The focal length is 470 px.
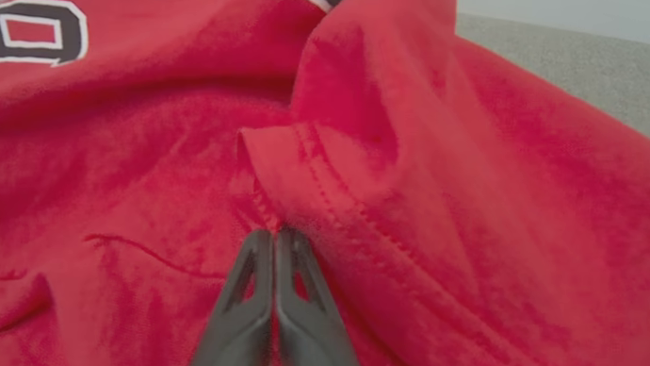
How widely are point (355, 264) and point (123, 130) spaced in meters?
0.08

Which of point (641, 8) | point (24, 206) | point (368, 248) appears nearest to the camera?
point (368, 248)

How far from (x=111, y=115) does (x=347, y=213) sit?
0.08 metres

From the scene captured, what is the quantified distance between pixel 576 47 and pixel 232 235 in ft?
0.67

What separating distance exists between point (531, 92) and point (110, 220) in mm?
129

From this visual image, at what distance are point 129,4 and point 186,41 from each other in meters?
0.03

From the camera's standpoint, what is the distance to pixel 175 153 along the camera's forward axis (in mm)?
134

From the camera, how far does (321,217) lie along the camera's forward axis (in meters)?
0.10

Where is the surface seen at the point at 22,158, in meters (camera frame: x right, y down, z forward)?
(-0.086, -0.007, 0.126)

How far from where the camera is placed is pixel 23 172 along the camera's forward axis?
12.5cm

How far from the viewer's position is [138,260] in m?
0.12

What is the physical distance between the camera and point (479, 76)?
15.2 centimetres

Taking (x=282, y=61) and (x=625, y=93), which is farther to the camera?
(x=625, y=93)

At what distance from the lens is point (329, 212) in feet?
0.33

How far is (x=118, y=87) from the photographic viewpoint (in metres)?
0.13

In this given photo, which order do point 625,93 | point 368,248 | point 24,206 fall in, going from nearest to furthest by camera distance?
1. point 368,248
2. point 24,206
3. point 625,93

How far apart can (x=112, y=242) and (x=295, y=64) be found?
7.3cm

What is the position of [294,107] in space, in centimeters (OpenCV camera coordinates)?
(-0.8, -2.1, 12.9)

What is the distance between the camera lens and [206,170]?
132 mm

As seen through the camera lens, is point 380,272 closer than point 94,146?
Yes

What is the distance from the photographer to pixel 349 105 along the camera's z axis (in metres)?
0.12

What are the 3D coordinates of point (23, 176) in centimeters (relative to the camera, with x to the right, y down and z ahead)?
(-8.5, -0.2, 12.4)

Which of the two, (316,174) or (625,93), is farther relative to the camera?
(625,93)
